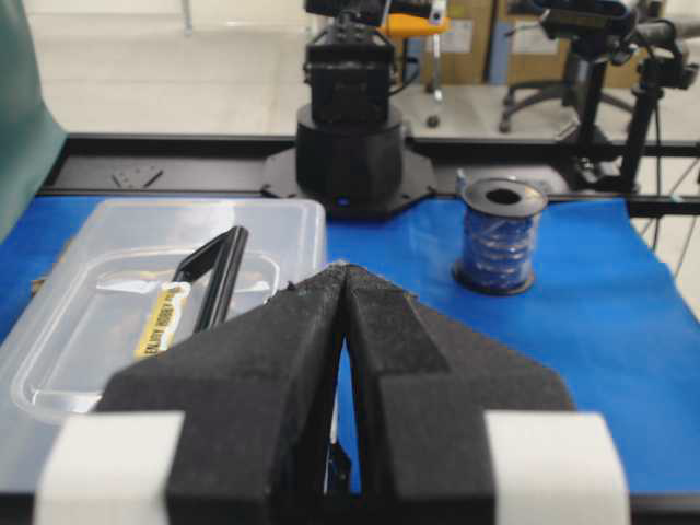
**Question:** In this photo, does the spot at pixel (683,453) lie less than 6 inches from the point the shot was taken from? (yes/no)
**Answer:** Yes.

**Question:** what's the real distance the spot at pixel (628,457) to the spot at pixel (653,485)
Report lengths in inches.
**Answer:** 10.3 inches.

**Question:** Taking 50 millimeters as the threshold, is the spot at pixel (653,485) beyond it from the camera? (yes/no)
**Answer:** Yes.

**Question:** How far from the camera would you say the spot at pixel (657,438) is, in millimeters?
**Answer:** 87 millimeters.

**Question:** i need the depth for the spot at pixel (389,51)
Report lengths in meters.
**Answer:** 0.583 meters.

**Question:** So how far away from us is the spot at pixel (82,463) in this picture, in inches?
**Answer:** 2.2 inches.

